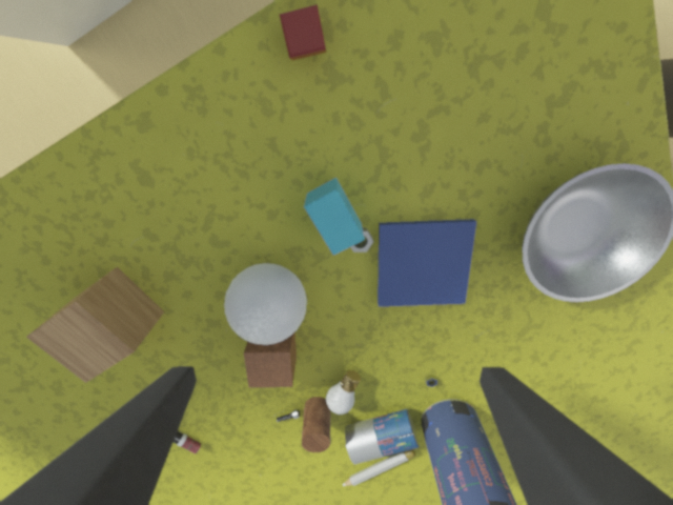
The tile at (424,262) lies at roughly 26.3 cm from the camera.
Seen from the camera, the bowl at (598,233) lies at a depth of 25.6 cm.
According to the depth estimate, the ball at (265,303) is 22.3 cm from the camera.
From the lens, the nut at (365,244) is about 25.7 cm away.
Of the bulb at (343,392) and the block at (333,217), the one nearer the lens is the block.
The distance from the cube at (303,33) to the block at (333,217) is 10.2 cm.
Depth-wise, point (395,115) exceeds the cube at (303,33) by 3.7 cm.
